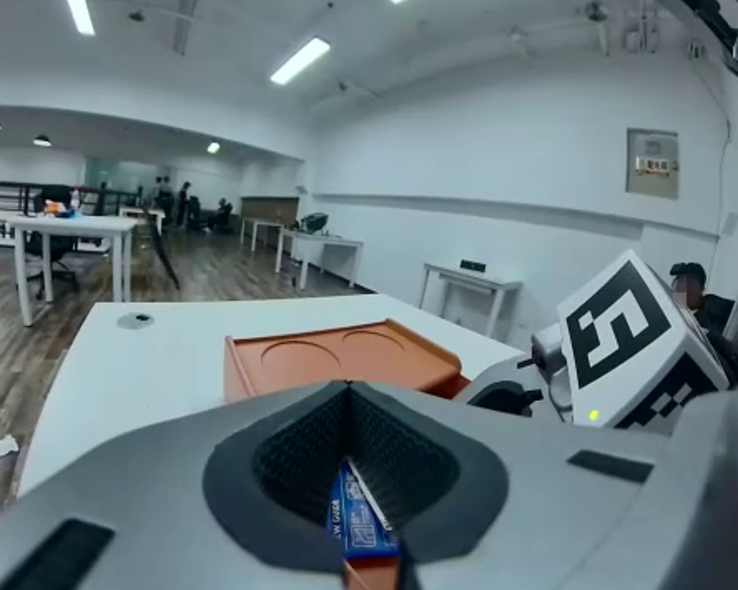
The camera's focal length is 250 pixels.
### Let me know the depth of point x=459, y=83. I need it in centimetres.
About 220.5 cm.

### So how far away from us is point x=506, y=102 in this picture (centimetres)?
About 193.8 cm.

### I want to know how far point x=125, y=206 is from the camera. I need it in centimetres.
About 291.1 cm.

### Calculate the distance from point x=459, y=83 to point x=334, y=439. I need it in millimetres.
About 3386 mm.

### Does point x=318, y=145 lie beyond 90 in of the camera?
Yep.

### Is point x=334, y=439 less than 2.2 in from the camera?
Nope.

